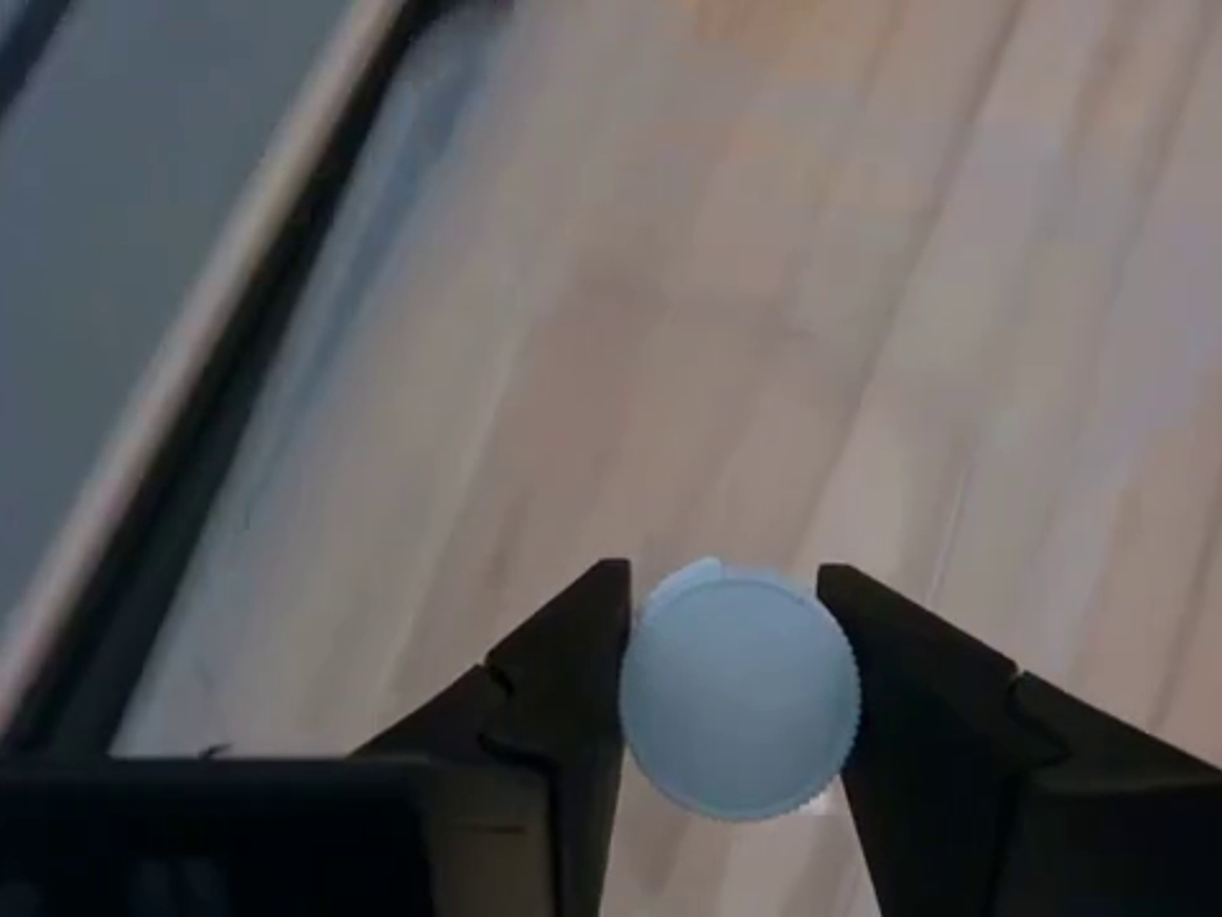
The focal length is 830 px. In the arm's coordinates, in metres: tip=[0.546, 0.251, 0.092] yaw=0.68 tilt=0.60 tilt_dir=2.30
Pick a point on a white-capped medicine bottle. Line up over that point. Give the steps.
White-capped medicine bottle: pixel (731, 694)
Spot straight below the gripper: (738, 609)
Error right in the picture ~ -0.002 m
Error up in the picture ~ -0.010 m
Picture right, in the arm's axes = (cos(yaw), sin(yaw)) = (cos(0.68), sin(0.68)) = (0.778, 0.629)
Picture up, in the arm's axes = (-sin(yaw), cos(yaw)) = (-0.629, 0.778)
Move = error right * picture right + error up * picture up = -0.002 * (0.778, 0.629) + (-0.010) * (-0.629, 0.778) = (0.005, -0.009) m
Target = tip + move = (0.546, 0.251) + (0.005, -0.009) = (0.551, 0.242) m
Length of the move = sqrt(0.005**2 + (-0.009)**2) = 0.010 m
Lined up before the move (within 0.02 m)? 0.010 < 0.02, so yes
